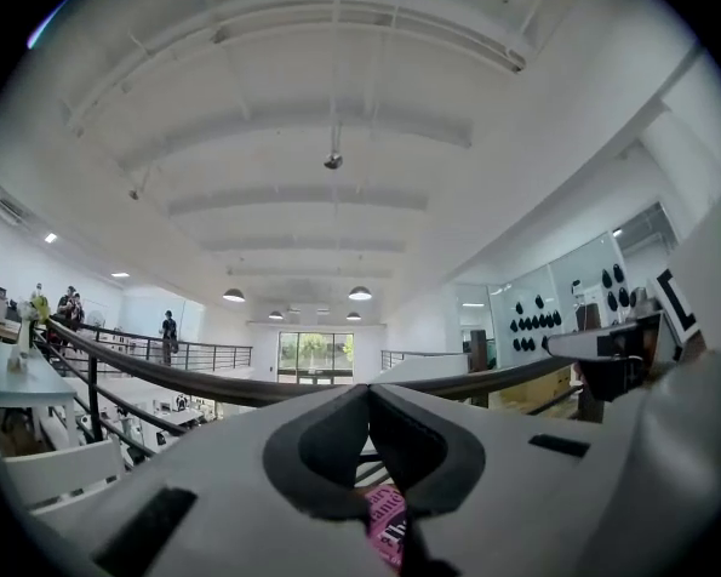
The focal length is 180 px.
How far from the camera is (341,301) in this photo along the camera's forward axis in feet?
21.46

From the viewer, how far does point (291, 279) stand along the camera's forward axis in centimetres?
522.2

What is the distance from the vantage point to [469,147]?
1.95 metres

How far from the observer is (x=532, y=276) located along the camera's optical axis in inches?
108.16

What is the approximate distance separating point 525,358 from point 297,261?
221.61 inches

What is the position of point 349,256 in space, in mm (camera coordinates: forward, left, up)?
(4685, 285, 838)

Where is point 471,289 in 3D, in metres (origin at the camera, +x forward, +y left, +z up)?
(3.585, -2.426, -0.003)

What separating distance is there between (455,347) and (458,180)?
2826 mm

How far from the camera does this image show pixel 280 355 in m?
5.99

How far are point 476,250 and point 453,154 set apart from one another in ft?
5.04

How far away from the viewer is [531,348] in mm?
2506

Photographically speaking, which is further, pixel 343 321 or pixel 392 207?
pixel 343 321

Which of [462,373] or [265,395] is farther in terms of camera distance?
[462,373]

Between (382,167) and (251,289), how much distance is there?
5.32m

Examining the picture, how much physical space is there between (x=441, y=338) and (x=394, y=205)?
2.75m

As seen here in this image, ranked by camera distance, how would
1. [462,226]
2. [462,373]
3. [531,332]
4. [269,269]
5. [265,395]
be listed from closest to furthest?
1. [265,395]
2. [462,373]
3. [462,226]
4. [531,332]
5. [269,269]

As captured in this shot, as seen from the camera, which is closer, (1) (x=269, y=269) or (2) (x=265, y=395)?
(2) (x=265, y=395)

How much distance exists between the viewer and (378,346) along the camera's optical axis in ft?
20.50

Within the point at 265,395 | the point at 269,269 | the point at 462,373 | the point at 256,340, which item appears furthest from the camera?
the point at 256,340

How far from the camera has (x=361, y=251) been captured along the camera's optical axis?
4.49 m

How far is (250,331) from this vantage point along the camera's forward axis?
594.1 cm

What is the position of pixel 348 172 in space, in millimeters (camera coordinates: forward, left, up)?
(2690, 204, 1889)

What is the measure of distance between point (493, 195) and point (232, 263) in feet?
18.94
